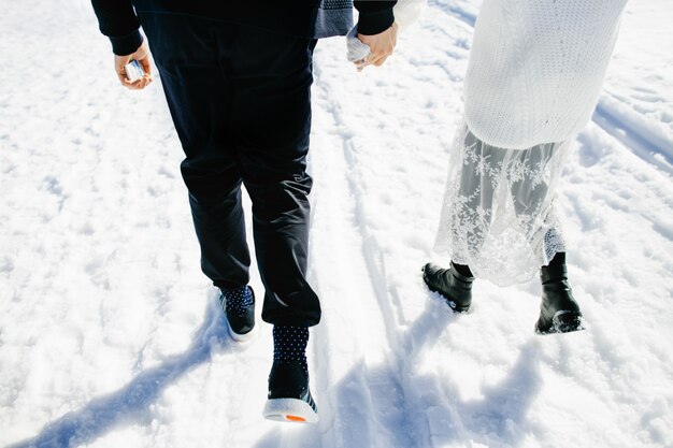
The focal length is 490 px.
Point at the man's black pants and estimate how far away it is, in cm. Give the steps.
Position in the image: (244, 148)
Opposite edges: (212, 22), (285, 322)
Apparent size = √((285 − 212)² + (322 − 22)²) = 309 px
Real size ≈ 63.6 cm
Distance from the camera = focal length × real size ÷ apparent size = 490 × 63.6 ÷ 309 = 100.9 cm
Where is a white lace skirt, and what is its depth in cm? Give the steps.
Position in the image: (502, 207)
Opposite edges: (498, 283), (502, 149)
Apparent size = √((502 − 498)² + (283 − 149)²) = 134 px
Real size ≈ 33.0 cm
Distance from the camera = focal length × real size ÷ apparent size = 490 × 33.0 ÷ 134 = 120.7 cm
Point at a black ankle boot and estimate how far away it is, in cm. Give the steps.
Position in the image: (557, 303)
Opposite edges: (553, 265), (561, 332)
Apparent size = √((561 − 553)² + (332 − 265)²) = 67 px
Real size ≈ 17.2 cm
Distance from the camera = focal length × real size ÷ apparent size = 490 × 17.2 ÷ 67 = 125.8 cm
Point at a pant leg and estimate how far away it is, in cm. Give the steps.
Position in the image: (277, 163)
Opposite edges: (267, 32), (288, 322)
Apparent size = √((288 − 267)² + (322 − 32)²) = 291 px
Real size ≈ 60.4 cm
Distance from the camera = focal length × real size ÷ apparent size = 490 × 60.4 ÷ 291 = 101.7 cm
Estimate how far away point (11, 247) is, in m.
1.667
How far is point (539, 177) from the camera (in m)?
1.142
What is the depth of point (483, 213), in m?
1.224
